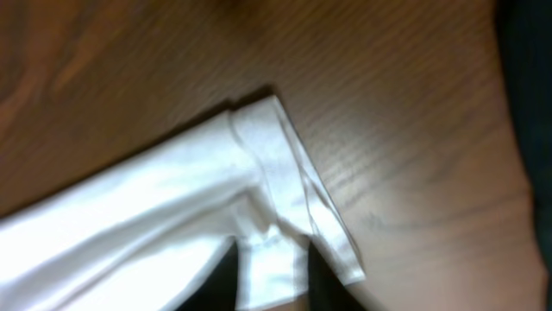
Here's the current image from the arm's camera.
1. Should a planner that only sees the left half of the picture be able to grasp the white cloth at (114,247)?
yes
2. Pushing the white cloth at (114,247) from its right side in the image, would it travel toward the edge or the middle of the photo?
the edge
